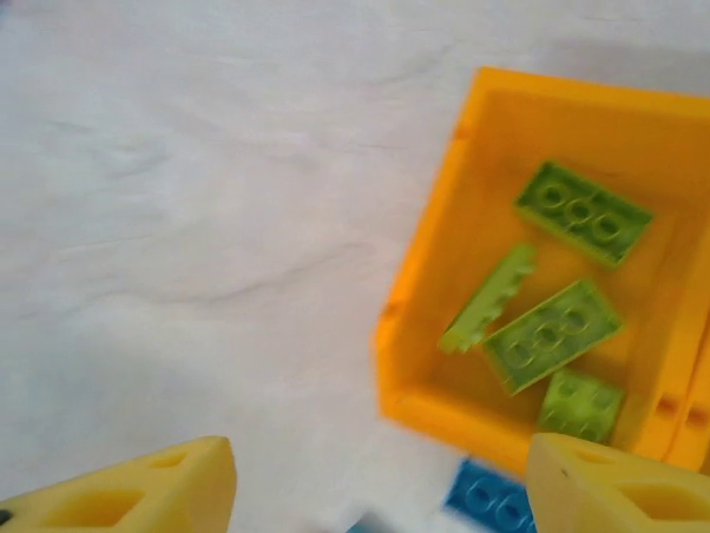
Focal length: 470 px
Input: Should someone push the blue brick @ (488, 498) rightward, as the camera sees it, to bring it within the gripper's reach?
Output: No.
Input: With the camera's leftward direction counted as positive, is the sideways correction the gripper needs to line up with the blue brick @ (488, 498) negative or positive?
Output: Negative.
Input: If a hook dragged the lime green brick @ (486, 306) horizontally until it reached the nearer side edge of the picture, would it move left or right?
Output: Right.
